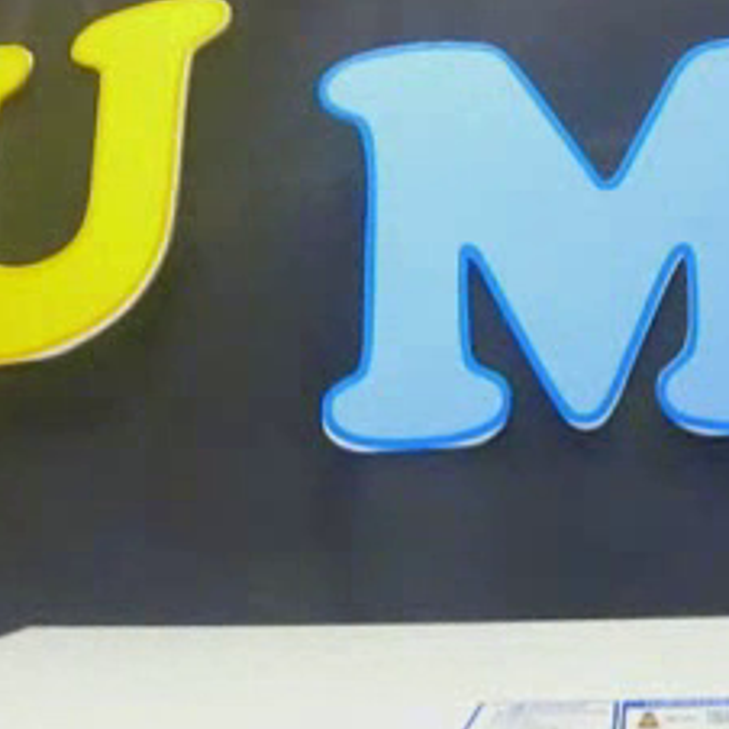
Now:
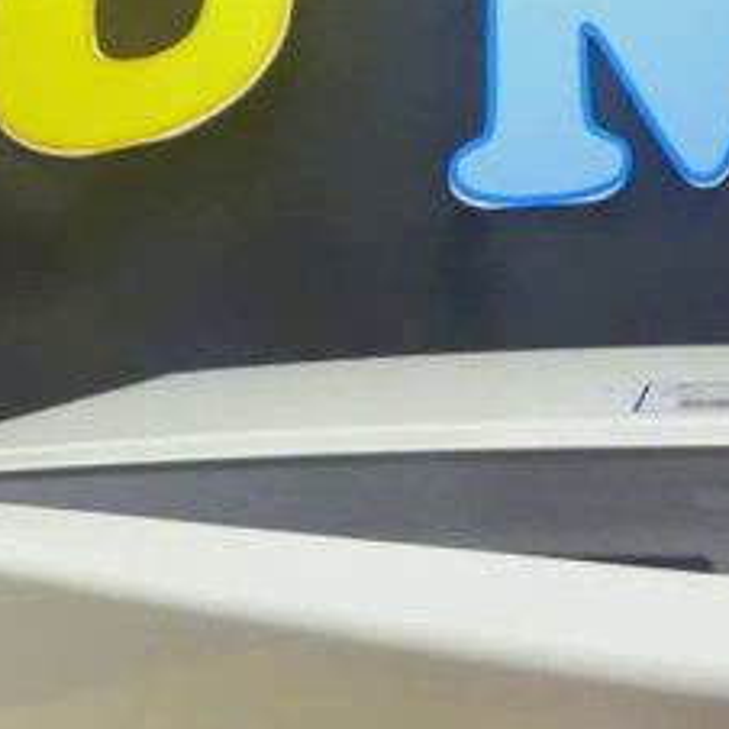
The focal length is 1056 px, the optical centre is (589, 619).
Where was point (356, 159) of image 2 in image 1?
[234, 386]
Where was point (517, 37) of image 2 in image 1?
[396, 261]
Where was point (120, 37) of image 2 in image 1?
[6, 240]
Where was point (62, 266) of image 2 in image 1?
out of view
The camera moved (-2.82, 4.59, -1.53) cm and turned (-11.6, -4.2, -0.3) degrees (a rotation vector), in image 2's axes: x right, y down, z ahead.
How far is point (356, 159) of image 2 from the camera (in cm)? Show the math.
Same point in image 1: (234, 386)
Lens distortion: too large to triangulate
Depth by eye ~ 60.8 cm
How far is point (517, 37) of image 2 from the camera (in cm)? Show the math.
Same point in image 1: (396, 261)
Lens distortion: too large to triangulate
Depth by eye ~ 56.6 cm
